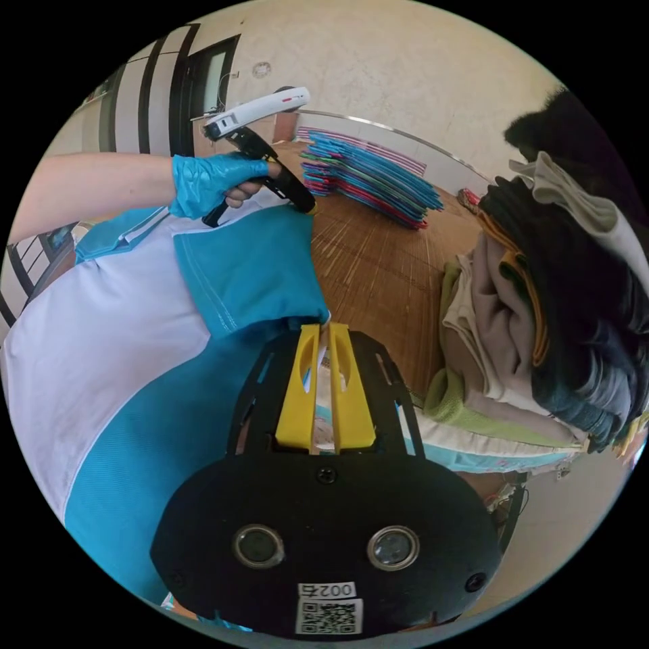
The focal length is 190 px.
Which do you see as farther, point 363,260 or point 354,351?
point 363,260

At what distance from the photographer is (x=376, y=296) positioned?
11.11 inches

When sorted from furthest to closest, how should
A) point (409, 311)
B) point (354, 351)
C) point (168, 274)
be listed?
point (409, 311) → point (168, 274) → point (354, 351)

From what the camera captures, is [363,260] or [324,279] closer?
[324,279]

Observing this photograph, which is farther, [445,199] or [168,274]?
[445,199]

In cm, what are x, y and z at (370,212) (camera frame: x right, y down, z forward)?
(12.4, -32.8, 47.4)

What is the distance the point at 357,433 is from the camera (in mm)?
61

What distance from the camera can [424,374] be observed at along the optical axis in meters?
0.23

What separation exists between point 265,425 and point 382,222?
0.54 meters

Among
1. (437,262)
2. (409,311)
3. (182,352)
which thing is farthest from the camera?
(437,262)

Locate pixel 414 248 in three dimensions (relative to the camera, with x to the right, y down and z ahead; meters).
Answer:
(0.215, -0.194, 0.412)

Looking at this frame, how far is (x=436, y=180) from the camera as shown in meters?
1.43

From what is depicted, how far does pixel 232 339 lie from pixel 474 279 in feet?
1.14

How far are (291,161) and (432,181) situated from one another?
1.66 m

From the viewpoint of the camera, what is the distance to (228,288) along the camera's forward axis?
195 mm

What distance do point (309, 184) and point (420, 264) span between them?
0.37m

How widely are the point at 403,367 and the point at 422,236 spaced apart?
1.460ft

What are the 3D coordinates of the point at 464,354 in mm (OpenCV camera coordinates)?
(175, 34, 202)

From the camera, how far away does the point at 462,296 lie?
25.2cm

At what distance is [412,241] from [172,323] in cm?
52.8

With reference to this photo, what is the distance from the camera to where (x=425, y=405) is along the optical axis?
7.92 inches

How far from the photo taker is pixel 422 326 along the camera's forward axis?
0.27m

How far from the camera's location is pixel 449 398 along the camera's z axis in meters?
0.18
